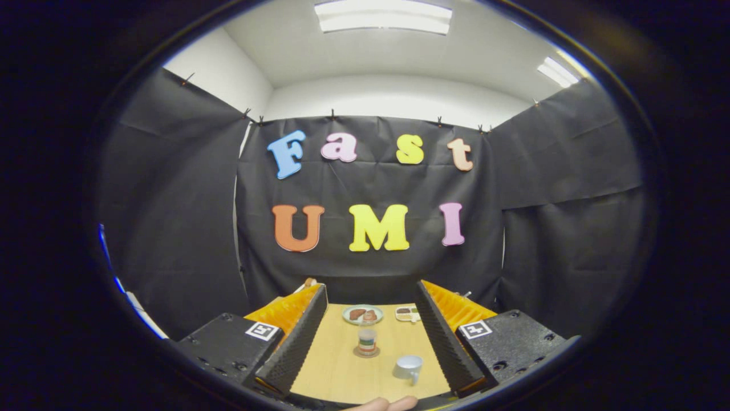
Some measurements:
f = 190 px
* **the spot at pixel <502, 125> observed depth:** 1026mm
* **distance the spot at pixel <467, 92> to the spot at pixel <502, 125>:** 841mm
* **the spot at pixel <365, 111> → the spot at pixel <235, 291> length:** 1775mm
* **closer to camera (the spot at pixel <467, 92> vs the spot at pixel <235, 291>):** the spot at pixel <235, 291>
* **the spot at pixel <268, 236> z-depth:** 1003mm
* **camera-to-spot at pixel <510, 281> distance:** 928mm
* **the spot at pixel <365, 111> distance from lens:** 1329mm
